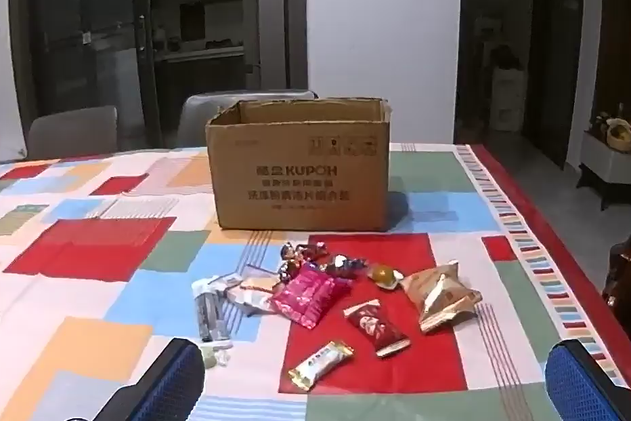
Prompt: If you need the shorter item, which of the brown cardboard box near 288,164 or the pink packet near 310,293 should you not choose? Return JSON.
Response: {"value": "the brown cardboard box"}

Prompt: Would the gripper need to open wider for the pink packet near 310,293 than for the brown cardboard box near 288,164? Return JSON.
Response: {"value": "no"}

